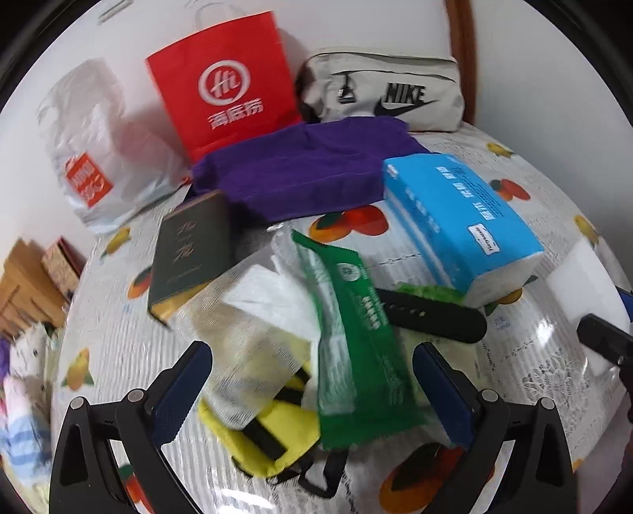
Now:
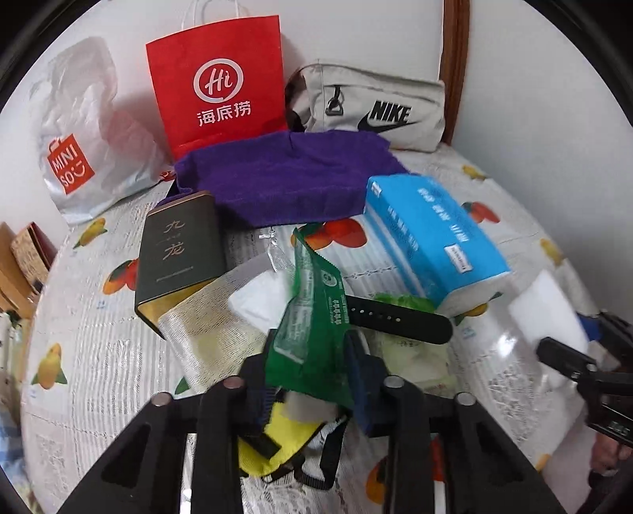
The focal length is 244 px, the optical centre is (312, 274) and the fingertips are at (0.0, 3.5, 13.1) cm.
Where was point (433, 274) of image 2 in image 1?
[457, 258]
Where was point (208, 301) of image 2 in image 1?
[213, 299]
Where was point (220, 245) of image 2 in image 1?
[230, 243]
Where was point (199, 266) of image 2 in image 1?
[206, 265]
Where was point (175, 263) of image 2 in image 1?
[184, 264]
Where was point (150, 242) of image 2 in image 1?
[164, 246]
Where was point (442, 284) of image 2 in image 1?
[467, 268]
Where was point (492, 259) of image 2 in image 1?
[523, 239]
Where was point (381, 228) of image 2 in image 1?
[402, 213]
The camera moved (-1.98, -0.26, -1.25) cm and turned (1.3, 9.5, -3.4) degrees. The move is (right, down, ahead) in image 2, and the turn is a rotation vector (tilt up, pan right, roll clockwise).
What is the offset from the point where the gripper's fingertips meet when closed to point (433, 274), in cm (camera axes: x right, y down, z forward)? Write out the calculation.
Match in image 1: (457, 258)
Lens distortion: too large to triangulate
Depth by eye ≈ 17.1 cm
Right of the camera ≈ 9.3 cm
Down from the camera ≈ 0.0 cm
From the fingertips = (right, down, depth) - fingertips = (9.3, 0.0, 17.1) - (0.0, 3.5, 13.1) = (9.3, -3.5, 4.0) cm
Between the fingers? no
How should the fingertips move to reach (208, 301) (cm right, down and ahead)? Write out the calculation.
Match in image 1: (213, 299)
Lens distortion: small
With the camera's turn undone = (213, 299) rotated by (-1.3, -9.5, 3.4) degrees = (160, 299)
Parallax in x = 160 - 208 = -48 px
Pixels from centre = 160 - 312 = -152 px
Depth = (focal length * move right - pixels from centre * move ahead) / parallax = (244 * (-1.98) - (-152) * (-1.25)) / (-48) = (-483.12 - 190) / (-48) = -673.12 / (-48) = 14.0 cm
Right of the camera ≈ -6.4 cm
Down from the camera ≈ 1.7 cm
From the fingertips = (right, down, depth) - fingertips = (-6.4, 1.7, 14.0) - (0.0, 3.5, 13.1) = (-6.4, -1.8, 0.9) cm
Between the fingers? no
